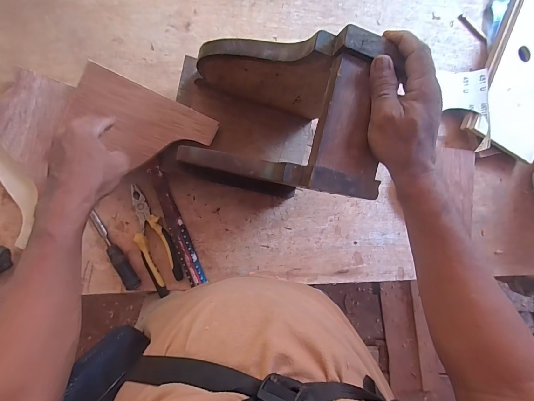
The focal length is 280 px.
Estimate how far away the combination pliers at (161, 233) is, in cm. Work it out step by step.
Edge pixels: (134, 184), (176, 280)
Real size across the line of sight ≈ 20.1 cm
Size in pixels = √((176 − 134)² + (280 − 184)²) = 105 px
Distance = focal length × real size ÷ size in pixels = 280 × 20.1 ÷ 105 = 53.6 cm
